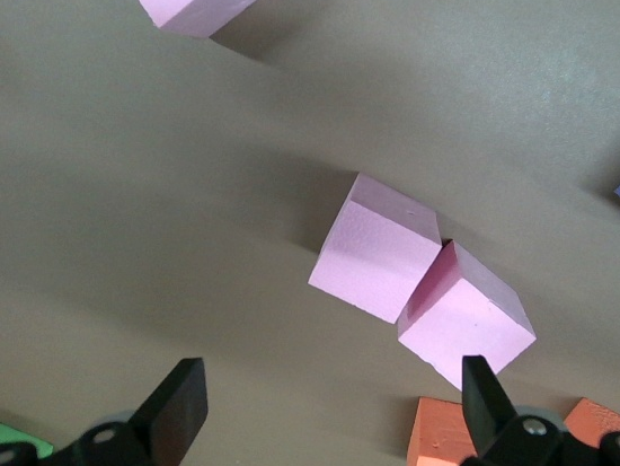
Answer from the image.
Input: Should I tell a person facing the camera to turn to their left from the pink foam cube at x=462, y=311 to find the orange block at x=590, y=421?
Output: yes
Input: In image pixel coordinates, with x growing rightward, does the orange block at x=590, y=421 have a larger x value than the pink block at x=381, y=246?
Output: yes
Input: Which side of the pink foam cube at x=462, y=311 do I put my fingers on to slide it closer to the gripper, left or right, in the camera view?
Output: right
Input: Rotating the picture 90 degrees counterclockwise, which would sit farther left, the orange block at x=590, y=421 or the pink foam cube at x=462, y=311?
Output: the pink foam cube
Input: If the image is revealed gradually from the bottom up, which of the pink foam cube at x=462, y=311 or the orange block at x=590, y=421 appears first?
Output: the orange block
